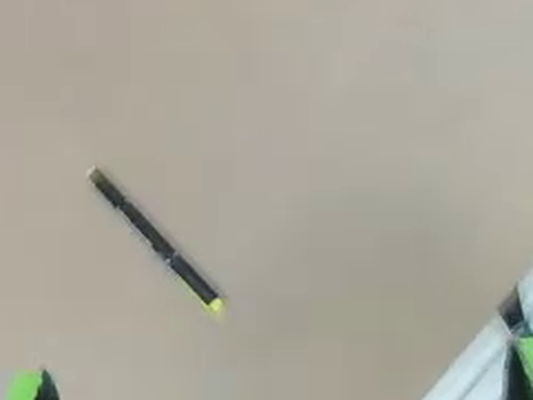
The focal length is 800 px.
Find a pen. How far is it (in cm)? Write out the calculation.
Location: (160, 239)
Endpoints: (91, 172), (222, 310)
Span in pixels = sqrt((222 - 91)**2 + (310 - 172)**2) = 190 px
True span ~ 13.5 cm
Depth = focal length * true span / span in pixels = 800 * 13.5 / 190 = 56.8 cm
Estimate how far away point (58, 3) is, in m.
0.572
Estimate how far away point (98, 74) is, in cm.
56.7
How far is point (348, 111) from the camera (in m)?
0.532
